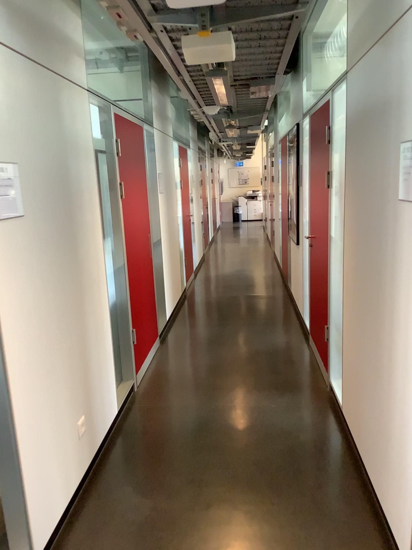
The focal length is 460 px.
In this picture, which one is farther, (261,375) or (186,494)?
(261,375)

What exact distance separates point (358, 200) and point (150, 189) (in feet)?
8.31

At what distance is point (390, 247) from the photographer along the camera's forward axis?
187 cm

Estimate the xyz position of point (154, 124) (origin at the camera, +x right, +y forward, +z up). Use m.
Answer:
(-0.52, 4.66, 1.47)

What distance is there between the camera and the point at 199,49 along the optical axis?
91.6 inches

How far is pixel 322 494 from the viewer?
91.6 inches

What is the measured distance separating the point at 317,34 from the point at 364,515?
4.10 meters

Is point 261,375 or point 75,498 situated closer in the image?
point 75,498

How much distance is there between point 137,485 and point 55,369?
829mm

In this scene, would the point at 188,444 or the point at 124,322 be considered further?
the point at 124,322

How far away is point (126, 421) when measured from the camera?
314 centimetres

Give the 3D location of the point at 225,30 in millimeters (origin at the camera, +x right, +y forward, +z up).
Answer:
(95, 2129, 1114)

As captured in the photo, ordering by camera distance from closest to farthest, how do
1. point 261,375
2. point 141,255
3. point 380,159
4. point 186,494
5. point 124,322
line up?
point 380,159 < point 186,494 < point 124,322 < point 261,375 < point 141,255

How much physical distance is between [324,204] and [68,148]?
2164 millimetres

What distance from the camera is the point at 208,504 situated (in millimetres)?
2279

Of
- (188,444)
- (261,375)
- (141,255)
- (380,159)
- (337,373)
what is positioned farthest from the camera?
(141,255)

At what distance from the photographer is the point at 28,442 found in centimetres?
186

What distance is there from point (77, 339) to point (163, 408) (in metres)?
1.13

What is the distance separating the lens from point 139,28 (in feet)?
7.18

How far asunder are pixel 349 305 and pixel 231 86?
2.05 metres

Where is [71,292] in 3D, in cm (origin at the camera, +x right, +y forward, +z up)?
(-69, 236, -12)

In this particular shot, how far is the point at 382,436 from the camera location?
201 cm

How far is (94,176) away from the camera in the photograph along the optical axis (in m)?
2.88
